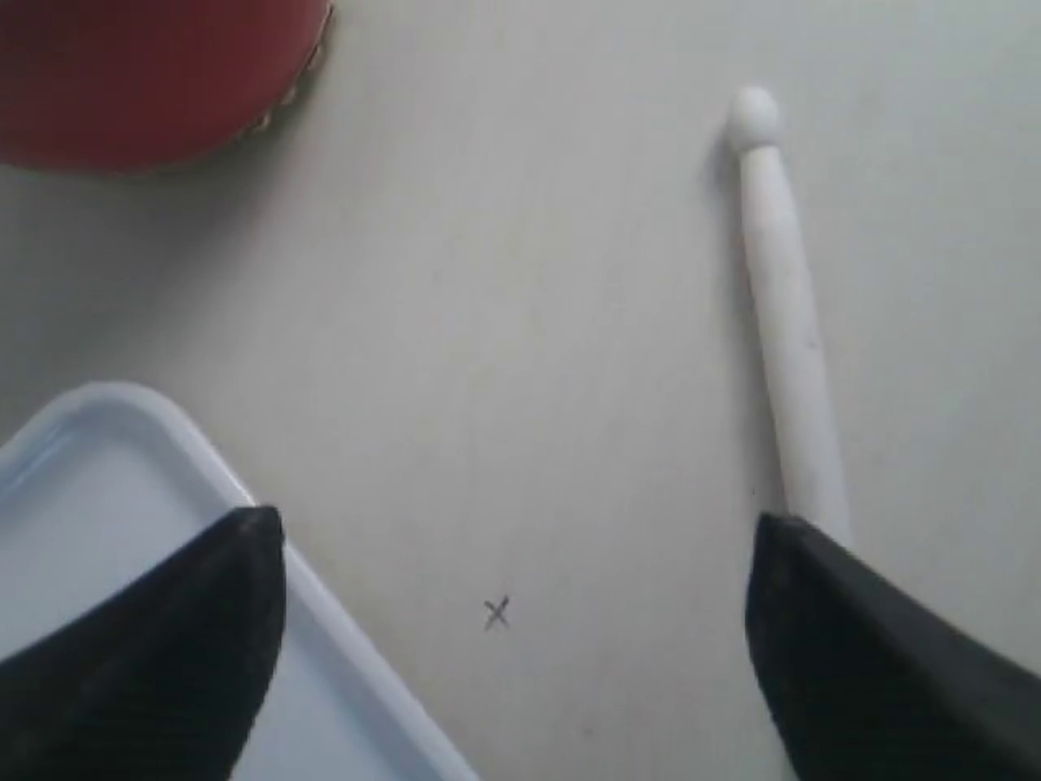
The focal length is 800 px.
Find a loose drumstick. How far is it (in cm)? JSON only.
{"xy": [792, 342], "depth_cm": 21.2}
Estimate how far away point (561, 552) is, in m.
0.216
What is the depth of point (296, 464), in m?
0.232
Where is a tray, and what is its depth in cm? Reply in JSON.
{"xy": [98, 472], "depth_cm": 24.1}
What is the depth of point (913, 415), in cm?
20.6
